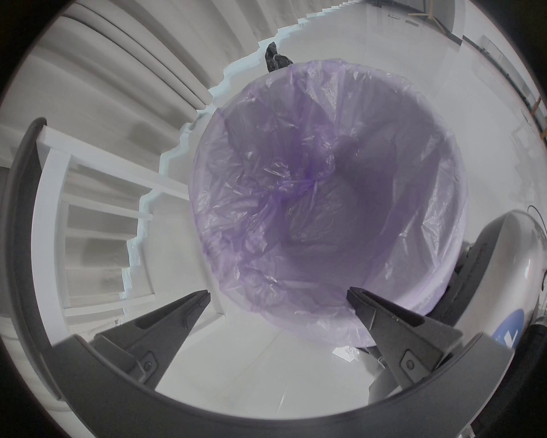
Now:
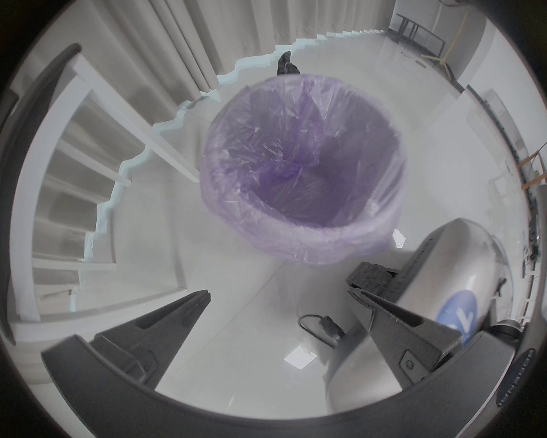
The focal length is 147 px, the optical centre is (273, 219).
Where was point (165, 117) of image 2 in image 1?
[169, 145]
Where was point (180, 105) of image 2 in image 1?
[181, 128]
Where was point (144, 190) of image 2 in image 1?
[167, 221]
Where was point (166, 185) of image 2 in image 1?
[185, 215]
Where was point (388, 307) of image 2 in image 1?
on the gripper
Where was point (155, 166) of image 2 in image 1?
[171, 196]
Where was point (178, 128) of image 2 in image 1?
[184, 153]
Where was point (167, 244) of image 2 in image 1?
[197, 272]
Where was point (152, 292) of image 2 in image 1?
hidden
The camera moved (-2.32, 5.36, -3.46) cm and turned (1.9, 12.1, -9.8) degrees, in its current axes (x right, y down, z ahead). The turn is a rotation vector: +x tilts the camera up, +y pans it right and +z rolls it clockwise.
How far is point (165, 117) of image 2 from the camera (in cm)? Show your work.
Same point in image 1: (169, 145)
Lens distortion: too large to triangulate
Estimated depth ≈ 43.9 cm
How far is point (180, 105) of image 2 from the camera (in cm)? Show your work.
Same point in image 1: (181, 128)
Lens distortion: too large to triangulate
Estimated depth ≈ 48.5 cm
